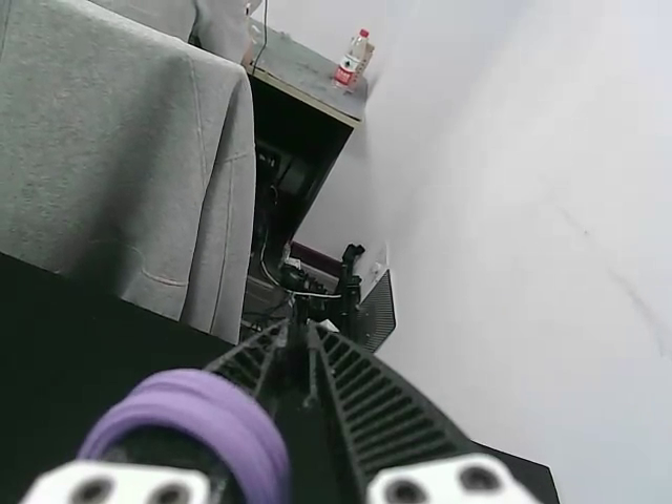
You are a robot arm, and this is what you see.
**From where this photo was taken, how far away is the surface at (174, 267) in centimetres? Round it.**
70

**So how far away from us is the surface at (345, 60) in this picture in centimetres? Round it.**
162

**Camera-to-white wall at (526, 210) range in centimetres? Round it.**
95

